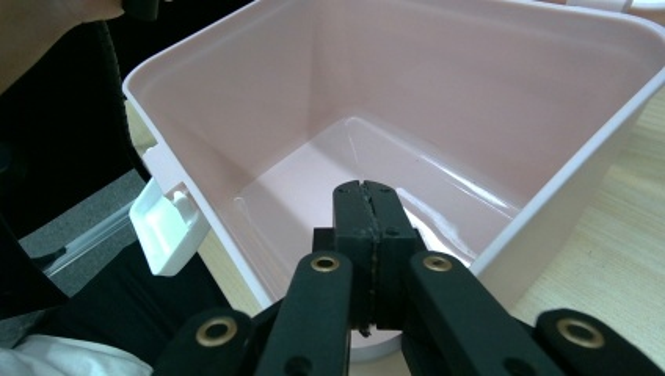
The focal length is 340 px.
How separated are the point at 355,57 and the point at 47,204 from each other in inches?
52.28

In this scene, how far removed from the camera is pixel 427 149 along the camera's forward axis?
0.876 feet

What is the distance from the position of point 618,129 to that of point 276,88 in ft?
0.722

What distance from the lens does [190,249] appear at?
136 mm

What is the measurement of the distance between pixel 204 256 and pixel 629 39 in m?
0.270

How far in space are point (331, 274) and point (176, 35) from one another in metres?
1.132

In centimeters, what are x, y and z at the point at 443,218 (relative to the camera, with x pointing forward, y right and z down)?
(23.0, 7.5, 2.1)

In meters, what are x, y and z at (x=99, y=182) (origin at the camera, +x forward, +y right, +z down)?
(1.190, -0.817, -0.018)

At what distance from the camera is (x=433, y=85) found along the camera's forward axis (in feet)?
0.715

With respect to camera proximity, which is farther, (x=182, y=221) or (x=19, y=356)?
(x=19, y=356)

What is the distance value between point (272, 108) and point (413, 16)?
5.00 inches

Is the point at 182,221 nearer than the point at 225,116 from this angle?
Yes

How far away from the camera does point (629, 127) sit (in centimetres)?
10.3

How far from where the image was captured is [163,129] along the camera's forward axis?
222 mm

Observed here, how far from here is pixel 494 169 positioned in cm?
22.2

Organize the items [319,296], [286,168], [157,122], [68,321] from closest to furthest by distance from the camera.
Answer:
[319,296] < [157,122] < [286,168] < [68,321]

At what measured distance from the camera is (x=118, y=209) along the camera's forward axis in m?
1.254

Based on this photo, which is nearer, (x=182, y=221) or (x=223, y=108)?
(x=182, y=221)

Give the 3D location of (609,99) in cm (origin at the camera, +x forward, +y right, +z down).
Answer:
(13.3, 10.9, -3.5)

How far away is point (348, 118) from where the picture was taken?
0.318 m

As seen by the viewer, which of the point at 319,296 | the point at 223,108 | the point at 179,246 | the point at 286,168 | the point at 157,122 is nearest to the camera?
the point at 319,296

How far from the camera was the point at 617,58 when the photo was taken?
12.6 centimetres

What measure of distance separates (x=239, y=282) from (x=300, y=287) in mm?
194
